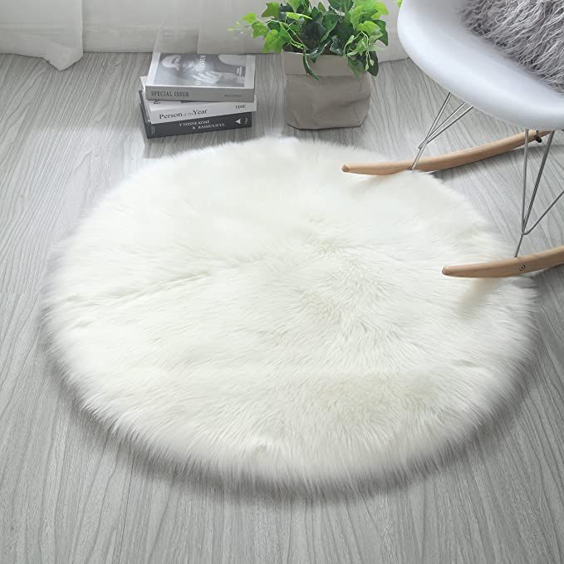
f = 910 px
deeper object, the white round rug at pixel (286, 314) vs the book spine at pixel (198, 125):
The book spine.
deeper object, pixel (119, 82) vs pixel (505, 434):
Pixel (119, 82).
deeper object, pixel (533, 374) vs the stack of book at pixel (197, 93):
The stack of book at pixel (197, 93).
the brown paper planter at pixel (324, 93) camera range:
2.06 m.
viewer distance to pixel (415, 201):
1.92 m.
